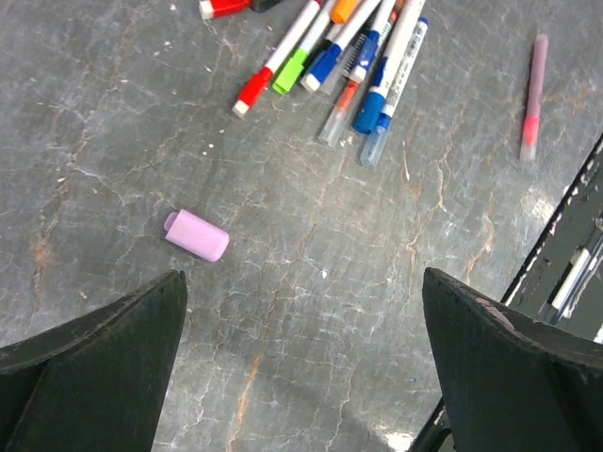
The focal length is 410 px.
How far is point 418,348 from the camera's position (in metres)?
0.354

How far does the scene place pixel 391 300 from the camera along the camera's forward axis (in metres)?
0.345

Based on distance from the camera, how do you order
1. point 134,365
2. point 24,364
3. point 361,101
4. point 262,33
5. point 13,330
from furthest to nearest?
1. point 361,101
2. point 262,33
3. point 13,330
4. point 134,365
5. point 24,364

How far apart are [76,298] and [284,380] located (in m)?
0.163

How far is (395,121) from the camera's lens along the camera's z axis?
342 millimetres

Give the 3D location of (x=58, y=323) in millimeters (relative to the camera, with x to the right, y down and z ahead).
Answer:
(-164, 66, 275)

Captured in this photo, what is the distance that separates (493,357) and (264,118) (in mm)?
257

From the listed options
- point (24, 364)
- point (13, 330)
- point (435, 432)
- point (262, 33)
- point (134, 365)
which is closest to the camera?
point (24, 364)

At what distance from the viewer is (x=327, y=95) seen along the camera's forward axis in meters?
0.318

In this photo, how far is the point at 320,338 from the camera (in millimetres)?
328

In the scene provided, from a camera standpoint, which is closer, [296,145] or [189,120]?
[189,120]

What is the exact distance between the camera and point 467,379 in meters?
0.105

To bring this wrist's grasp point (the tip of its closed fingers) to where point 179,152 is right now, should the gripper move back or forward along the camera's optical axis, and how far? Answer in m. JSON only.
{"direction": "forward", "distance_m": 0.145}

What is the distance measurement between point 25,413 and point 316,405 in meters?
0.293

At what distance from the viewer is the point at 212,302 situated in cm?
30.3

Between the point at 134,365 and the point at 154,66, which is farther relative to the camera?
the point at 154,66

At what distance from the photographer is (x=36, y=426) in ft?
0.223

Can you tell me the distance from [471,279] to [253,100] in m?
0.246

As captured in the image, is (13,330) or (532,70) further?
(532,70)

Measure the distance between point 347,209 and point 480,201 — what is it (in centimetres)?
13.2

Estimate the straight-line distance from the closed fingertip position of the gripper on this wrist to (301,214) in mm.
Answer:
174

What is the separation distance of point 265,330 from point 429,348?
150 millimetres

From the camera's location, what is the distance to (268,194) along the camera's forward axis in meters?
0.313

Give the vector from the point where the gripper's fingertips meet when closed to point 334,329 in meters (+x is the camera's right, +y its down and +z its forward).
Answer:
(0.027, 0.065, 0.182)

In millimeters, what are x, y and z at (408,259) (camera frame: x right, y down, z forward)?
(92, 29, 349)

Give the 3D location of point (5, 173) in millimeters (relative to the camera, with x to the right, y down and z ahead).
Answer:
(-191, -34, 264)

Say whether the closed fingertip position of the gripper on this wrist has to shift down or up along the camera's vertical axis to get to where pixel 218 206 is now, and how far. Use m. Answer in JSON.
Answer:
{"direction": "up", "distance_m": 0.033}
